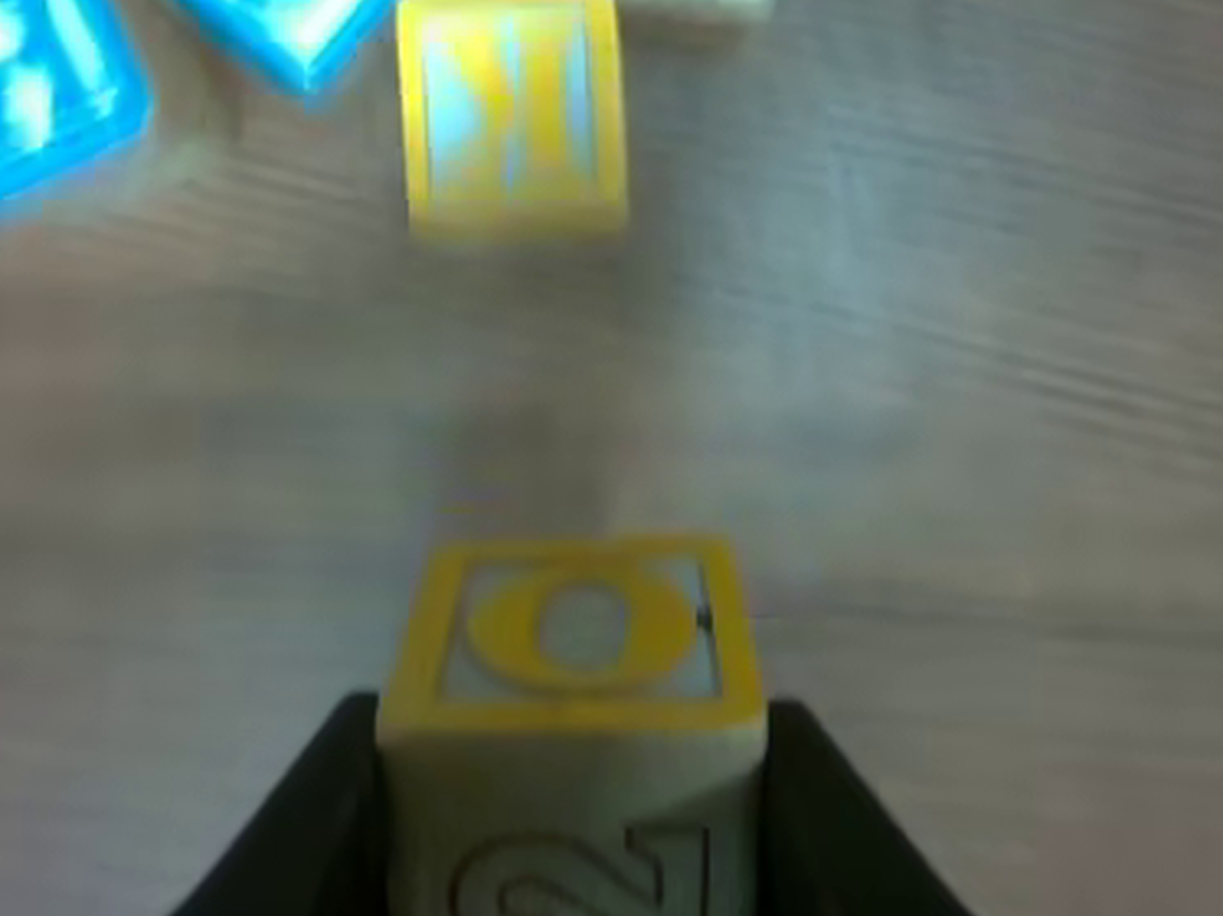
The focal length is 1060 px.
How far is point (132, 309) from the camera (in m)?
0.174
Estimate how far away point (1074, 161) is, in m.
0.172
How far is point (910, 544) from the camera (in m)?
0.175
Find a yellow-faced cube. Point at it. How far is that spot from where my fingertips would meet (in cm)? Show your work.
Where the fingertips would meet: at (606, 755), depth ≈ 9.5 cm
Yellow-faced cube: at (570, 714), depth ≈ 8.0 cm
Forward = object depth − fingertip depth = 8.0 − 9.5 = -1.5 cm
Right of the fingertips ≈ -0.3 cm
Down from the fingertips ≈ -0.9 cm
Total distance = √(forward² + right² + down²) = √((-1.5)² + (-0.3)² + (-0.9)²) = 1.8 cm
